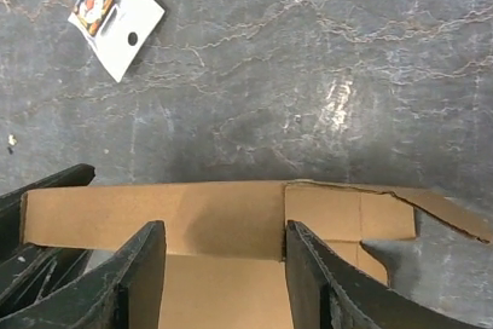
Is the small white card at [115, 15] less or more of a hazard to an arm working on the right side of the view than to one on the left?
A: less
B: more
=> A
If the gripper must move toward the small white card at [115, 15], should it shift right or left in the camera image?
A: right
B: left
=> B
